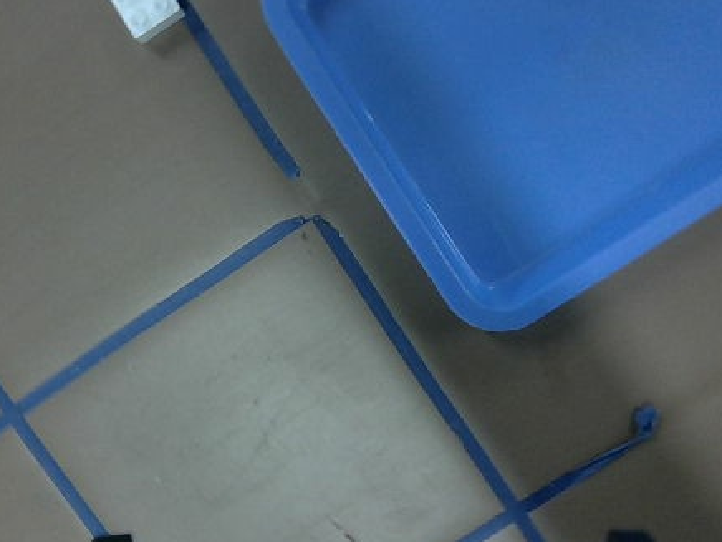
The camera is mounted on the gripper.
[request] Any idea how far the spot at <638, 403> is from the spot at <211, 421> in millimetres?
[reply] 271 millimetres.
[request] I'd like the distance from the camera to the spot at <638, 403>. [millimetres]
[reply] 493 millimetres.
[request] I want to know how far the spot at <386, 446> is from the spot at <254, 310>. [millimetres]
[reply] 122 millimetres.
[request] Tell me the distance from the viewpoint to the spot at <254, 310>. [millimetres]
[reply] 480 millimetres.
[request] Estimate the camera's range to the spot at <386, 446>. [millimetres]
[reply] 496 millimetres.
